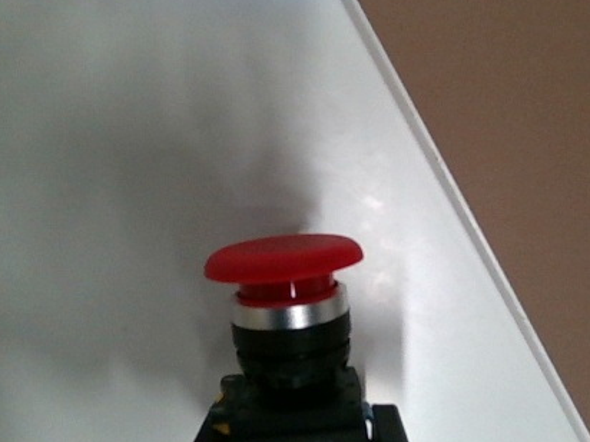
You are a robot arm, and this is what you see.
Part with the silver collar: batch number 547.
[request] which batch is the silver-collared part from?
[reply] It's from batch 547.
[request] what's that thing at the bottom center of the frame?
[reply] It's a red mushroom-head push button.
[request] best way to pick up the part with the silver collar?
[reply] By its collar, without pressing the top
[request] Guess how far the button at pixel (282, 261) is from the lens. A rough figure will do.
[reply] 0.13 metres
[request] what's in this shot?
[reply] A red mushroom-head push button with a silver collar and black body in front of a smooth white surface, with a plain brown area at the right.
[request] Estimate the distance from the camera to the point at (304, 348). A rough figure will do.
[reply] 0.13 metres
